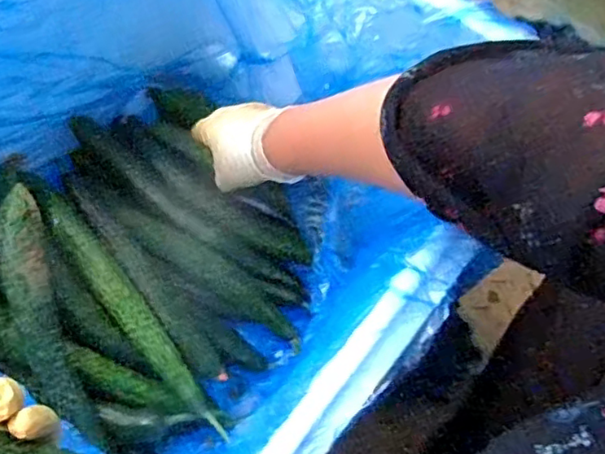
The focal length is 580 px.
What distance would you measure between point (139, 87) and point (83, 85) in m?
0.068

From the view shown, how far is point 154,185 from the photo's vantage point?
0.594 metres

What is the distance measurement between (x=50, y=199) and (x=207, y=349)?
0.660ft

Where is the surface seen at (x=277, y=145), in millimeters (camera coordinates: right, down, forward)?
(-25, -63, 460)

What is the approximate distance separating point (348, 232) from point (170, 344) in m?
0.187

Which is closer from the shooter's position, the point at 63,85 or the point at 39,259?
the point at 39,259

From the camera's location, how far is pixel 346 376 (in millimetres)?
344

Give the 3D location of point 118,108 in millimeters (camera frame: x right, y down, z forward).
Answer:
(-204, -130, 609)

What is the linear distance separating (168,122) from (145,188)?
9.1 cm

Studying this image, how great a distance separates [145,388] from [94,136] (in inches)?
10.93

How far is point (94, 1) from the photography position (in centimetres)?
50.5

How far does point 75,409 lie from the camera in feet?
1.385

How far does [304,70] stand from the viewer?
19.60 inches

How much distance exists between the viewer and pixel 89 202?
0.534 meters

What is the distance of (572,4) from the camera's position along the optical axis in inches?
46.79

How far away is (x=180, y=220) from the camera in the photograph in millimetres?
575

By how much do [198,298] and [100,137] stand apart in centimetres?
21.4

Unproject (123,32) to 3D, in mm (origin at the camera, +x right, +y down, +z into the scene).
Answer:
(-181, -193, 557)

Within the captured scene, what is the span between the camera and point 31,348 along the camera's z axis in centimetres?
42.0
